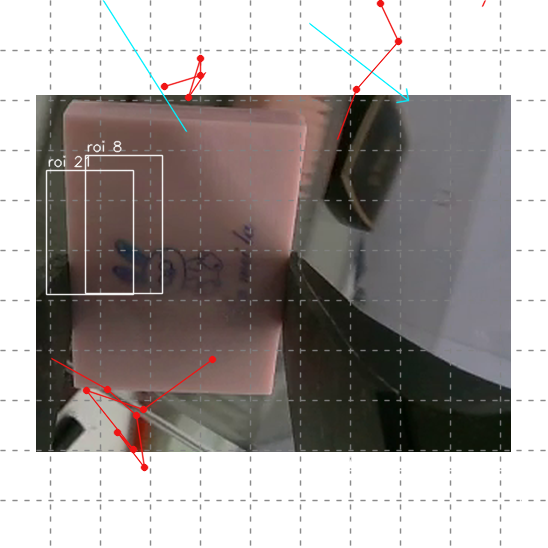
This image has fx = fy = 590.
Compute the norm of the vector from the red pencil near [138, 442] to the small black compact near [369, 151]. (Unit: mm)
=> About 258 mm
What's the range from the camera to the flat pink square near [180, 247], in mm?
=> About 136 mm
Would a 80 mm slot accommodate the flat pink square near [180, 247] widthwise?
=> Yes
